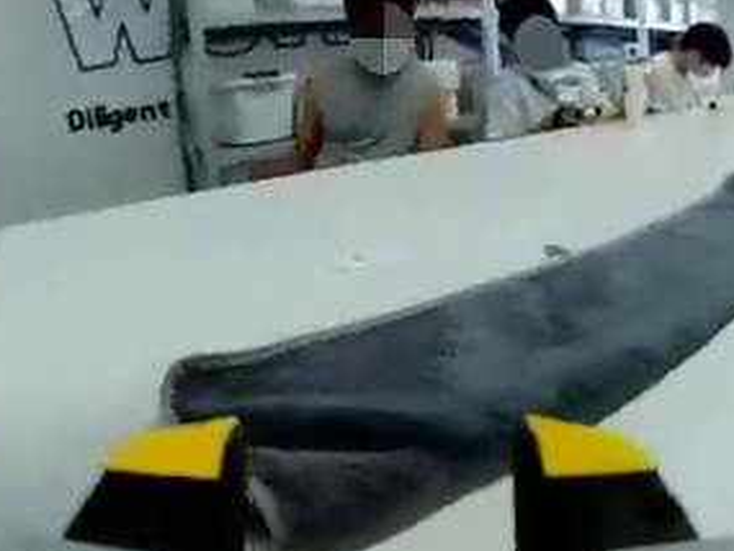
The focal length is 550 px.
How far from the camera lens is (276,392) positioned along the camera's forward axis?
0.985ft

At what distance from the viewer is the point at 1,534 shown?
20.6 cm

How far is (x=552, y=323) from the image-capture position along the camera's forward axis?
34.6 cm

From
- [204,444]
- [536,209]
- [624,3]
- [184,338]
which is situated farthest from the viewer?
[624,3]

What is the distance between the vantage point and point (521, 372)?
0.946 ft

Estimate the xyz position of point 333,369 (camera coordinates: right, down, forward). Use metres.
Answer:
(-0.020, 0.056, 0.321)

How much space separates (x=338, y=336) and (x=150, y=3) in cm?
250.7

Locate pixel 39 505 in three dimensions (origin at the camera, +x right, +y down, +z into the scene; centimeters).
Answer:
(-17.1, 12.9, 23.1)

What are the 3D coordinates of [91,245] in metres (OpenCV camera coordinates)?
(-0.425, -0.031, 0.764)

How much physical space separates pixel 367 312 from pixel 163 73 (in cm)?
235.4

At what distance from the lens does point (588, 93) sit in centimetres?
170.8

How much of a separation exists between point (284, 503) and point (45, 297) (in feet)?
1.61

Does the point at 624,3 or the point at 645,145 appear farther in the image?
the point at 624,3

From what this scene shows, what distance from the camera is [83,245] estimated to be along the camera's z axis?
2.489 feet

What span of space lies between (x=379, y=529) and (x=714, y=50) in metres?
2.81

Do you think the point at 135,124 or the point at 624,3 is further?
the point at 624,3

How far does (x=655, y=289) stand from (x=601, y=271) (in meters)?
0.06

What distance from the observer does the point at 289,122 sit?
7.623ft

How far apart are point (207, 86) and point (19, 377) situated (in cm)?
222.3

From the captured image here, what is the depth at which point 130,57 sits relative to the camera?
2.25m

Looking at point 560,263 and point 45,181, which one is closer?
point 560,263

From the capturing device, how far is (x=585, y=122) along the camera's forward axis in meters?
1.64

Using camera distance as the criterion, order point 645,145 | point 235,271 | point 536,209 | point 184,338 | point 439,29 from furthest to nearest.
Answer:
point 439,29 > point 645,145 > point 536,209 > point 235,271 > point 184,338
